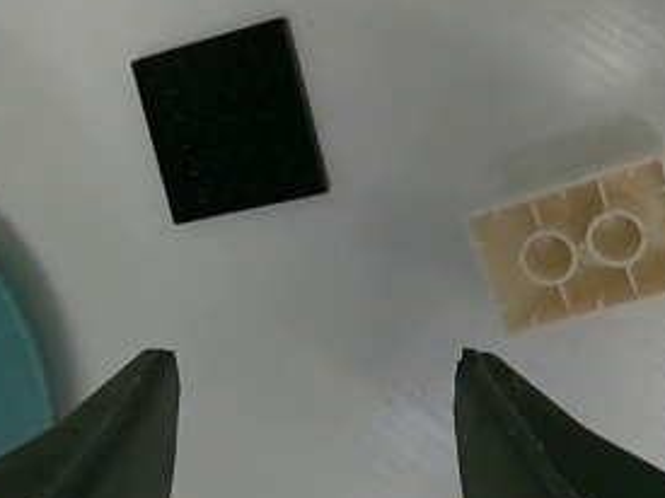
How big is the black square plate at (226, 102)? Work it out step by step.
Real span ~ 4.7 cm
Opposite edges: (209, 39), (251, 206)
Span in pixels = sqrt((251 - 209)**2 + (206 - 39)**2) = 172 px
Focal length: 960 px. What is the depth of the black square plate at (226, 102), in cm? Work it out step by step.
Distance from the camera = focal length * real span / span in pixels = 960 * 4.7 / 172 = 26.2 cm
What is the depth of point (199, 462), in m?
0.29
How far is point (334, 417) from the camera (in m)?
0.27
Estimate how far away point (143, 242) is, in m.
0.28
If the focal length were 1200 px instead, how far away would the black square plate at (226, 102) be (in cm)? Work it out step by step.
Distance from the camera = focal length * real span / span in pixels = 1200 * 4.7 / 172 = 32.8 cm
